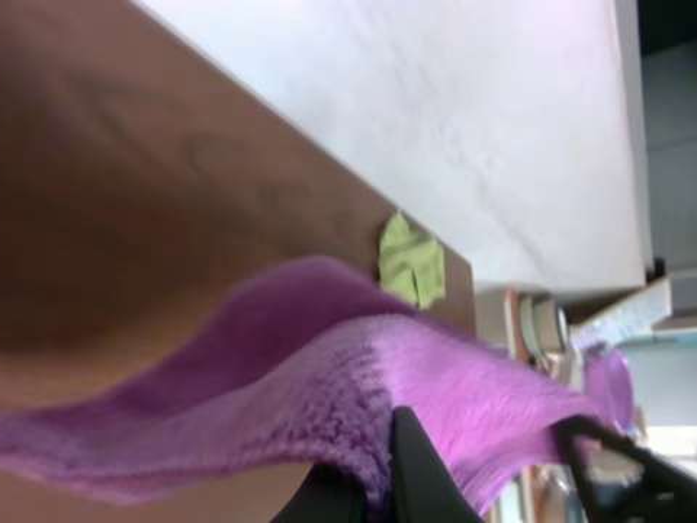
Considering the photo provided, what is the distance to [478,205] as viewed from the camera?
841 millimetres

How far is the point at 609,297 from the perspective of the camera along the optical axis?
1.468 meters

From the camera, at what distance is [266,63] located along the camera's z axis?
50.2cm

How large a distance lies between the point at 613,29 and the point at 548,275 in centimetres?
84.2

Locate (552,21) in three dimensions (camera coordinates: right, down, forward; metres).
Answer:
(0.212, -0.249, 0.475)

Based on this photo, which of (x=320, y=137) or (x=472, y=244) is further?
(x=472, y=244)

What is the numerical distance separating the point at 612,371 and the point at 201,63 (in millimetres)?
1759

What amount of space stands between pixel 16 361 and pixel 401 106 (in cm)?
46.8

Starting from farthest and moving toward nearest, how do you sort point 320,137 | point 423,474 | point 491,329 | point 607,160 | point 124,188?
point 491,329
point 607,160
point 320,137
point 124,188
point 423,474

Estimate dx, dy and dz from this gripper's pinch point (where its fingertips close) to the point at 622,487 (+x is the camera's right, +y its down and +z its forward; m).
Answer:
(0.153, 0.096, 0.165)

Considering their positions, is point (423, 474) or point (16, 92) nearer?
point (423, 474)

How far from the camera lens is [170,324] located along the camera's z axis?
382 mm

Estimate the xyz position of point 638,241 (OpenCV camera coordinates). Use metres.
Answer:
(0.673, -0.045, 1.053)

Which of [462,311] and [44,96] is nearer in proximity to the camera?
[44,96]

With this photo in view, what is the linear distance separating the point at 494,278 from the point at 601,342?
0.777 m

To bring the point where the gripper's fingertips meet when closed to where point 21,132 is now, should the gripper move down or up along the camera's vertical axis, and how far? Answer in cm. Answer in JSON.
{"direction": "up", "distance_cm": 11.6}

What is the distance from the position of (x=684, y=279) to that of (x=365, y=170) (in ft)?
9.709

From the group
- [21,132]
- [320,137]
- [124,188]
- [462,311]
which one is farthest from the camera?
[462,311]

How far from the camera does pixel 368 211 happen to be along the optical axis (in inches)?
27.56

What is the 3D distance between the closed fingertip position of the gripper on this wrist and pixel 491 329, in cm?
128.2

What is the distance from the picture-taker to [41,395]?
29.7 centimetres

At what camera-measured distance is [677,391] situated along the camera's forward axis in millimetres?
2691

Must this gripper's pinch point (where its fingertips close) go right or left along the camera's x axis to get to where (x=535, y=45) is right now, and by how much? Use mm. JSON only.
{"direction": "right", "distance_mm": 200}

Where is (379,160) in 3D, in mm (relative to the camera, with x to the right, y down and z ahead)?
(46, -146, 685)

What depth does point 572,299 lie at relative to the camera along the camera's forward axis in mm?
1488

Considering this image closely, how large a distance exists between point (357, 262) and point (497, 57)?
306mm

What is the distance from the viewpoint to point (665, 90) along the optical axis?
113.54 inches
